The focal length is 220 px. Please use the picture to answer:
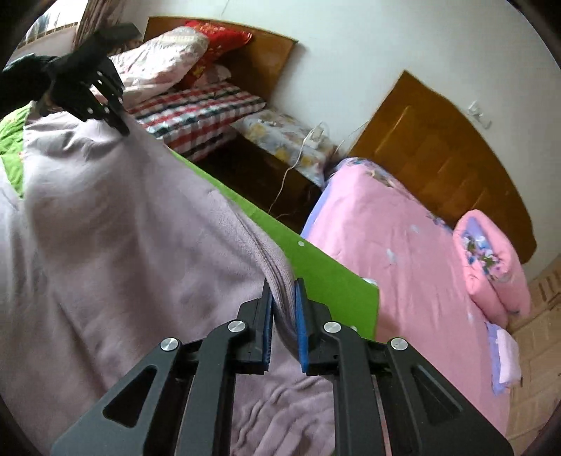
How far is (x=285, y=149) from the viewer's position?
1003 mm

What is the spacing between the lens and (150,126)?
662 millimetres

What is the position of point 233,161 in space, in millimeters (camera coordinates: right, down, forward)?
(-279, -406, 1189)

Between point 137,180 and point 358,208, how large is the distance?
2.099 ft

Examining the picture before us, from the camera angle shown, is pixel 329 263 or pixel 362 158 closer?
pixel 329 263

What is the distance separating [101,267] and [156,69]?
44.10 inches

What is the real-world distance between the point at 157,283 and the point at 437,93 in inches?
54.37

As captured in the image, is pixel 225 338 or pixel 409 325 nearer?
pixel 225 338

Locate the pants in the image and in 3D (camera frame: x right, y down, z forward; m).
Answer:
(123, 228), at (-0.159, -0.004, 0.176)

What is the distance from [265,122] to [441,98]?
1018 mm

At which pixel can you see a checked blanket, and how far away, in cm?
(200, 108), 87.3 cm

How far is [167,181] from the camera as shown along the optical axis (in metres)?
0.214

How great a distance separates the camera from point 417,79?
30.68 inches

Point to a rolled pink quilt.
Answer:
(490, 270)

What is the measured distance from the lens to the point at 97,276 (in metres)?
0.137

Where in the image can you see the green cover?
(326, 274)

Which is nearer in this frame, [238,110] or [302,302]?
[302,302]

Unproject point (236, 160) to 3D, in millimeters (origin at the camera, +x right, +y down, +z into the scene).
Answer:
(-255, -411, 1175)

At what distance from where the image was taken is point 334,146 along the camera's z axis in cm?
125.2

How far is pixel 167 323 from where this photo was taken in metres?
0.144

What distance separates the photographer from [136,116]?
658 mm
